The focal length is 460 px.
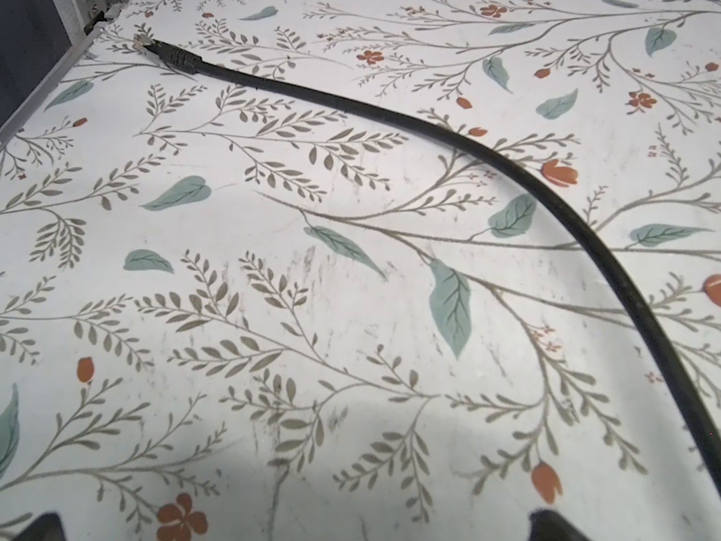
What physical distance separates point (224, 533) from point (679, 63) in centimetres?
31.4

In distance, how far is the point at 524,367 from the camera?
16.8cm

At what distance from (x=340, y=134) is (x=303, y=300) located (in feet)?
0.321

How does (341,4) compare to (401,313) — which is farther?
(341,4)

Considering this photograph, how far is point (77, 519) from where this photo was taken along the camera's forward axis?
0.129 metres

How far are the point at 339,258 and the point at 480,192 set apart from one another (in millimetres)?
72

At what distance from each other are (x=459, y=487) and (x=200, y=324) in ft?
0.336

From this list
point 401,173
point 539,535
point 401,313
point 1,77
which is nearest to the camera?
point 539,535

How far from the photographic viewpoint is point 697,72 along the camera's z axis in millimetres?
276

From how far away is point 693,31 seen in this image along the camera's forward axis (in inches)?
11.90

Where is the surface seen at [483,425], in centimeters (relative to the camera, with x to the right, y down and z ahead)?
(3.8, 4.6, 15.5)

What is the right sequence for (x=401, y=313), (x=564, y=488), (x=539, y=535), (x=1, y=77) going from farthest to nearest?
1. (x=1, y=77)
2. (x=401, y=313)
3. (x=564, y=488)
4. (x=539, y=535)

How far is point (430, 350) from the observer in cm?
16.9

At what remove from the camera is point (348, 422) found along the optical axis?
0.152 m

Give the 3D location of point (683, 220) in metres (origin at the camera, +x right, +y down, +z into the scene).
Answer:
(0.129, -0.019, 0.211)

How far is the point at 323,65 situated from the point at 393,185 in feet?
0.345

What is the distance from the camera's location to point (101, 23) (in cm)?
33.2

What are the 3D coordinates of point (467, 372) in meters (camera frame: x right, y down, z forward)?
(0.035, 0.033, 0.165)

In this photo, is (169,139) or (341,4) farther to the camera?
(341,4)

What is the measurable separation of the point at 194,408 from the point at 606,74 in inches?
10.47

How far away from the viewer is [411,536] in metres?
0.134

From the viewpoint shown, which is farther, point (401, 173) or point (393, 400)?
point (401, 173)

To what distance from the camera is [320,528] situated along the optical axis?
133 mm
